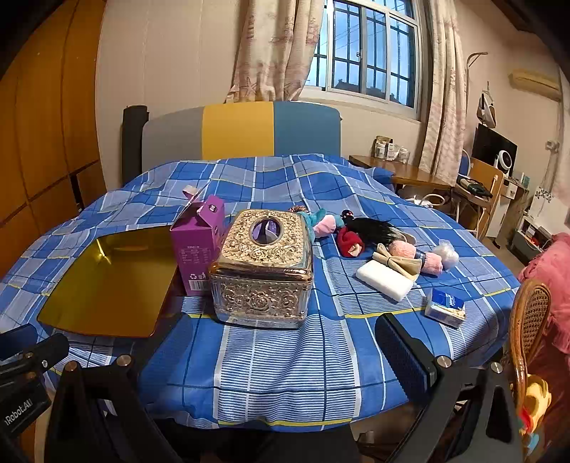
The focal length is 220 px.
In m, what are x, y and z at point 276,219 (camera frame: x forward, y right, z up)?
(0.325, -0.011, 0.044)

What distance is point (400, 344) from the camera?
0.259 feet

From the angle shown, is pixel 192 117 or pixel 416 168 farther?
pixel 416 168

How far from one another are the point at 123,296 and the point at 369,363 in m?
0.399

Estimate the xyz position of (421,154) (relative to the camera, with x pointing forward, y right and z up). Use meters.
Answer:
(1.454, 1.163, 0.804)

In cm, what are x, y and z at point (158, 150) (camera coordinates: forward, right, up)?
(96.6, -68.1, 53.7)

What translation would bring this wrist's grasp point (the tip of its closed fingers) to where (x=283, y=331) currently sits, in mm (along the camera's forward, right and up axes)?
(144, -1, -71)

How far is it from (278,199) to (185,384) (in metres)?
0.624

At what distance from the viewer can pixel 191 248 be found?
273mm

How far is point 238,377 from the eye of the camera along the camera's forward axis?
215 mm

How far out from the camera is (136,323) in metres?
0.262

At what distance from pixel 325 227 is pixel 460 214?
6.457ft

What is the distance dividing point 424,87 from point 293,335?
2.046m

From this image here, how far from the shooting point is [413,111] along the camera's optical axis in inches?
51.42

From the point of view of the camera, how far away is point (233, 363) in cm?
22.6

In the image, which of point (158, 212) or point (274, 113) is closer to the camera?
point (158, 212)

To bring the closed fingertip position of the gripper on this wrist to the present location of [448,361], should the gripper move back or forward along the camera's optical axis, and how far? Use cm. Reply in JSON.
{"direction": "back", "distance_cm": 7.0}

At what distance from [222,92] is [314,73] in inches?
26.56

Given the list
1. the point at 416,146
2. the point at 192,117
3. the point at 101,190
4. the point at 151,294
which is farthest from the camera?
the point at 416,146

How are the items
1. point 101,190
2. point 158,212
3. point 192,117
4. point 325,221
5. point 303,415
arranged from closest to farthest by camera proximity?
point 303,415
point 325,221
point 158,212
point 192,117
point 101,190

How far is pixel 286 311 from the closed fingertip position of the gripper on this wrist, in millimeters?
132

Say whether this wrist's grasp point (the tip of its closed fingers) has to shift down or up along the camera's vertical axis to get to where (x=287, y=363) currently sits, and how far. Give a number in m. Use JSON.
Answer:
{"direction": "down", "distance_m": 0.098}

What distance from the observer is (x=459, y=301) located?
0.951 ft

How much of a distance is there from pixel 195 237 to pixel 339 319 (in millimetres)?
224

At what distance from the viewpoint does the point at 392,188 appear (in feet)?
3.245

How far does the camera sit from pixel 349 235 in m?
0.443

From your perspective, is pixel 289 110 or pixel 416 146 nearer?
pixel 289 110
